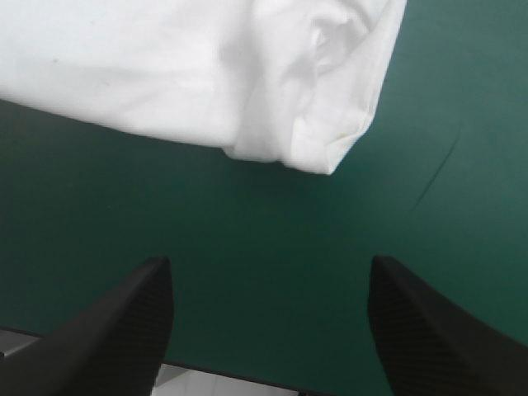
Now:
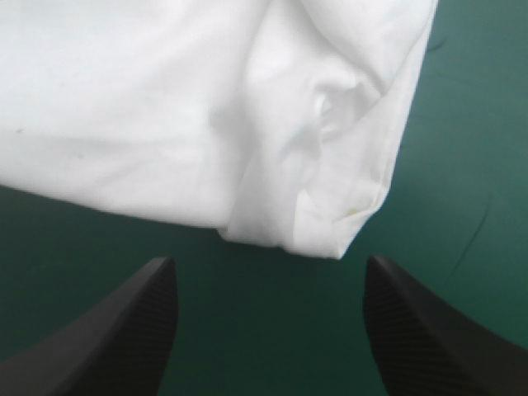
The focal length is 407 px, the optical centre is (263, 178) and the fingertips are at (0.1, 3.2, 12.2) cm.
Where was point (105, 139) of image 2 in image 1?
[128, 68]
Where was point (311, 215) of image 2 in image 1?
[306, 137]
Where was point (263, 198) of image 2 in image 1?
[266, 116]
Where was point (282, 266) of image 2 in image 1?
[280, 181]
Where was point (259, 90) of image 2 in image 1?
[263, 24]
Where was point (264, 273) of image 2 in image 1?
[264, 187]
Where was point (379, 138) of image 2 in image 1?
[366, 72]
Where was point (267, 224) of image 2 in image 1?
[269, 139]
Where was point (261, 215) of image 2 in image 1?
[264, 131]
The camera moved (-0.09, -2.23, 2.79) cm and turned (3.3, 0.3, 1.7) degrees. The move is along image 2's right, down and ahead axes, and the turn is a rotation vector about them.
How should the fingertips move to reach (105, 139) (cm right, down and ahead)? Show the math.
Same point in image 1: (128, 68)
Lens distortion: small
Without the rotation = (128, 68) rotated by (-3.3, -0.3, -1.7) degrees = (125, 97)
Parallax in y = 97 - 139 = -42 px
Pixels from centre = 97 - 178 = -81 px
Depth = (focal length * move down - pixels from centre * move ahead) / parallax = (407 * (-2.23) - (-81) * 2.79) / (-42) = (-907.61 - (-225.99)) / (-42) = -681.62 / (-42) = 16.2 cm
Right of the camera = (x - centre x) * depth / focal length = (105 - 263) * 16.2 / 407 = -6.3 cm
Down from the camera = (y - centre y) * depth / focal length = (139 - 178) * 16.2 / 407 = -1.6 cm
Offset = (right, down, depth) - fingertips = (-6.3, -1.6, 16.2) - (0.1, 3.2, 12.2) = (-6.4, -4.8, 4.0) cm
Would closing now pinch that exact spot? no
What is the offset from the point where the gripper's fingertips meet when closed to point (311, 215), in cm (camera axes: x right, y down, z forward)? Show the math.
Same point in image 1: (306, 137)
Lens distortion: small
Without the rotation = (306, 137) rotated by (-3.3, -0.3, -1.7) degrees = (303, 159)
Parallax in y = 159 - 215 = -56 px
Pixels from centre = 159 - 178 = -19 px
Depth = (focal length * move down - pixels from centre * move ahead) / parallax = (407 * (-2.23) - (-19) * 2.79) / (-56) = (-907.61 - (-53.01)) / (-56) = -854.6 / (-56) = 15.3 cm
Right of the camera = (x - centre x) * depth / focal length = (311 - 263) * 15.3 / 407 = 1.8 cm
Down from the camera = (y - centre y) * depth / focal length = (215 - 178) * 15.3 / 407 = 1.4 cm
Offset = (right, down, depth) - fingertips = (1.8, 1.4, 15.3) - (0.1, 3.2, 12.2) = (1.7, -1.8, 3.1) cm
Would closing now pinch that exact spot? no
